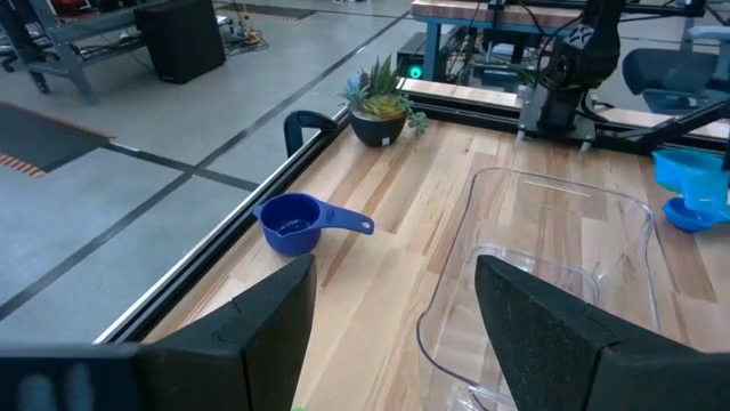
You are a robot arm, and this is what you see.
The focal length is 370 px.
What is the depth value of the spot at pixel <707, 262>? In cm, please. It's 43.6 centimeters away.
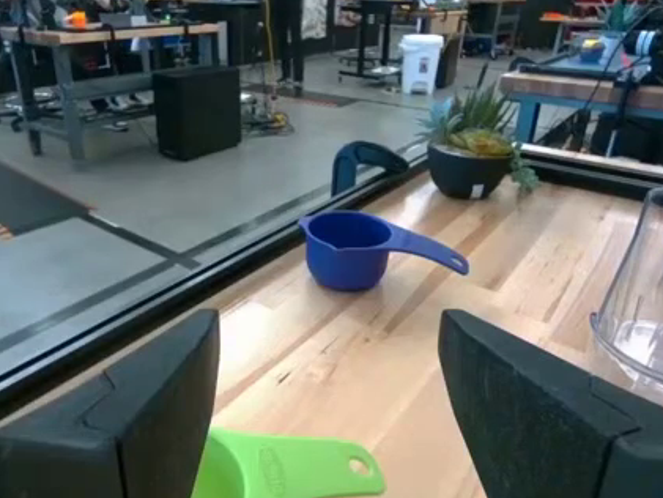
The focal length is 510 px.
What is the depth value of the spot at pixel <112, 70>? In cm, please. It's 351.7 centimeters away.
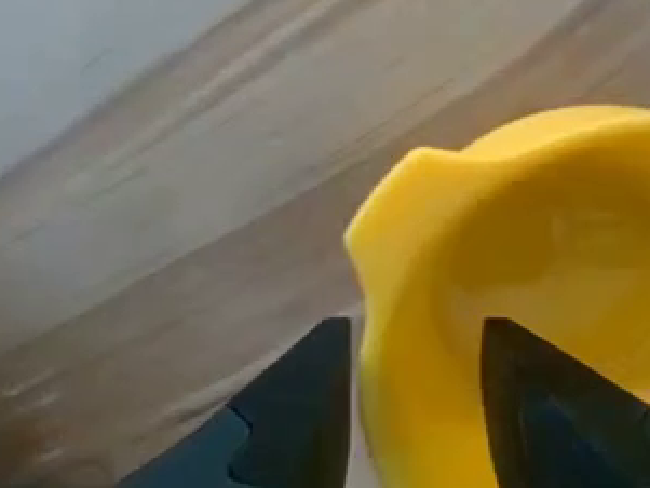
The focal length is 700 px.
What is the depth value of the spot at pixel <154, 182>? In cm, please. It's 12.7 centimeters away.
